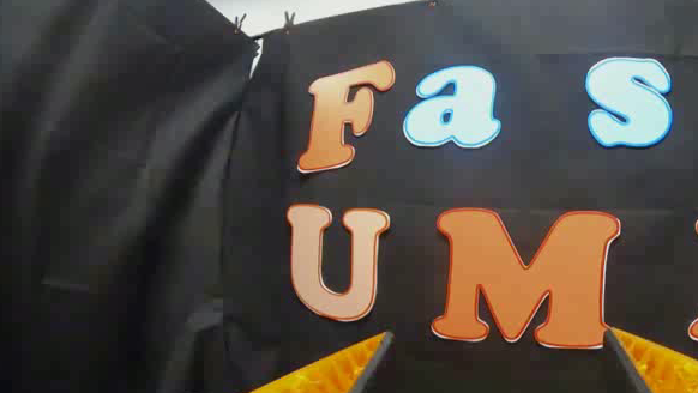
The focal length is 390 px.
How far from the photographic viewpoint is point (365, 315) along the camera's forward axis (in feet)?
2.788

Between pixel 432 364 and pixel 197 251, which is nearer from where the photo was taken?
pixel 432 364

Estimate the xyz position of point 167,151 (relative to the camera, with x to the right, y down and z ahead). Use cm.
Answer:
(-53.7, -12.9, 104.0)

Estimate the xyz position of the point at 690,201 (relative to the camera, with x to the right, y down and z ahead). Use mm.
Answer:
(593, 21, 504)

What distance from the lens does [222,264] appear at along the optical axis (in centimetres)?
115.1

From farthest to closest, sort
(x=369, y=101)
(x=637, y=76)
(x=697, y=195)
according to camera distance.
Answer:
1. (x=369, y=101)
2. (x=637, y=76)
3. (x=697, y=195)

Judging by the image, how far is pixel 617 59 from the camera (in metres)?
0.630

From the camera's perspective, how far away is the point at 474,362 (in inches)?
27.24

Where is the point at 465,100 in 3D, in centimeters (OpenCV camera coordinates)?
(24.8, -24.4, 81.2)

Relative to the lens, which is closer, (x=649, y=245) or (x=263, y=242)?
(x=649, y=245)

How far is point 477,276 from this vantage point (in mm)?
712

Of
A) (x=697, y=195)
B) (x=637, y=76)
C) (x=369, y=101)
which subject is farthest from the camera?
(x=369, y=101)

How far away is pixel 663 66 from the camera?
56.8 cm

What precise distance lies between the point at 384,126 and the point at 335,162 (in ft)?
0.528

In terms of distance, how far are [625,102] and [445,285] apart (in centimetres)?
56.3

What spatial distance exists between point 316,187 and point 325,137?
5.91 inches

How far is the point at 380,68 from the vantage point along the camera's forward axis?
0.980 m

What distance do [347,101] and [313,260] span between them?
466 millimetres

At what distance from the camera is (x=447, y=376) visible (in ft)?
2.350

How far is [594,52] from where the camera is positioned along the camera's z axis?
0.666m

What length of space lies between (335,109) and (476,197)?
481 mm

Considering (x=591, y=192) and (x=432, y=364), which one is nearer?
(x=591, y=192)

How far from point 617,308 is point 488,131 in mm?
483
